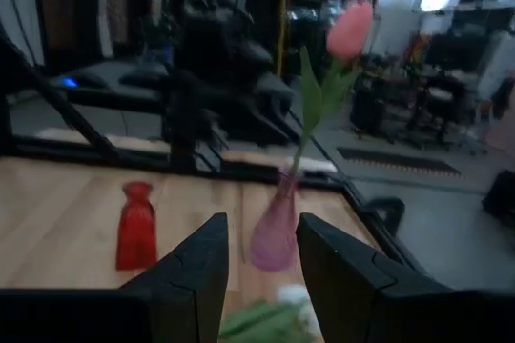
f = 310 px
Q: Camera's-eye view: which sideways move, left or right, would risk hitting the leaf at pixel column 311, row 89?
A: right
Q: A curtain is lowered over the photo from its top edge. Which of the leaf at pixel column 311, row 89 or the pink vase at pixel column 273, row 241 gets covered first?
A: the leaf
